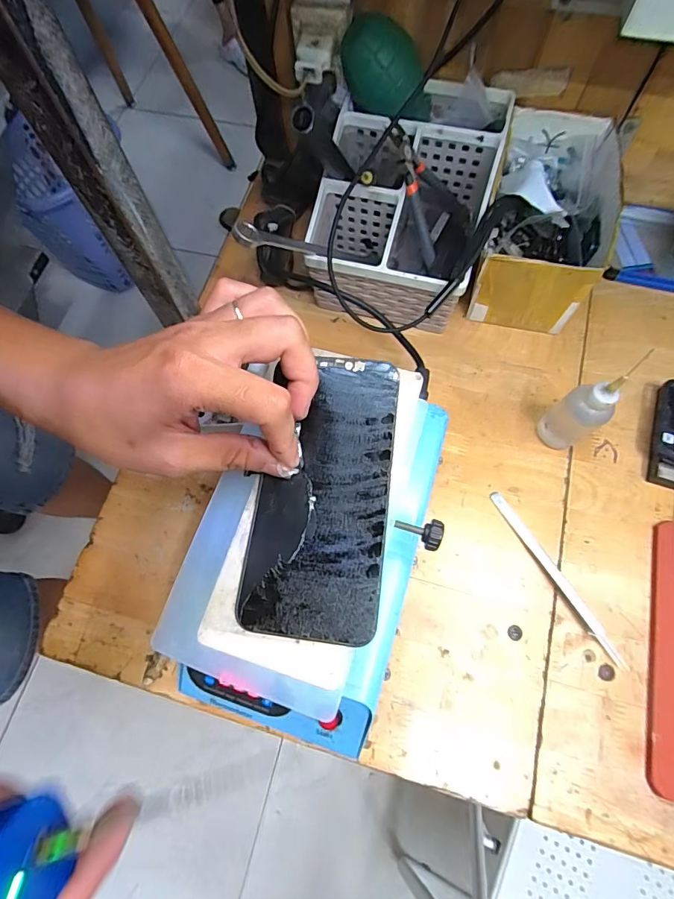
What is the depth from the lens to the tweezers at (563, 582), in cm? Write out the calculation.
Edges: (492, 492), (624, 669)
Actual size parallel to the image plane ≈ 18.2 cm
Size in the image = √((624 − 492)² + (669 − 492)²) = 221 px
Focal length ≈ 440 px
Distance from the camera = focal length × actual size ÷ size in the image = 440 × 18.2 ÷ 221 = 36.2 cm
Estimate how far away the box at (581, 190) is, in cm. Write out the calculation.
Edges: (577, 113), (524, 331)
Actual size parallel to the image plane ≈ 21.1 cm
Size in the image = √((577 − 524)² + (331 − 113)²) = 224 px
Distance from the camera = focal length × actual size ÷ size in the image = 440 × 21.1 ÷ 224 = 41.4 cm
